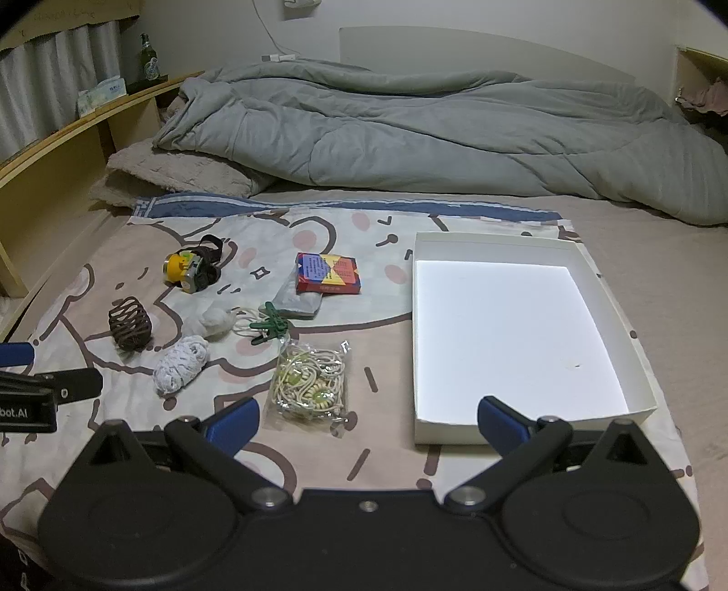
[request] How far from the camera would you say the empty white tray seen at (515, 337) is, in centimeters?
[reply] 40.4 cm.
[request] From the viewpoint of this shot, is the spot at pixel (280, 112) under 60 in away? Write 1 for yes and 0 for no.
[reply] 1
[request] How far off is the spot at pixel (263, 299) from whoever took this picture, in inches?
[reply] Estimated at 19.1 in.
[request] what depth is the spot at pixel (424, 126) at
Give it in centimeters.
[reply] The spot at pixel (424, 126) sits about 70.7 cm away.
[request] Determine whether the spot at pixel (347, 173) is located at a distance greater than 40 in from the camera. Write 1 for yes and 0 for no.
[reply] 0
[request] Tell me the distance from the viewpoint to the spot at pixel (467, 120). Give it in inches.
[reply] Approximately 27.6 in.
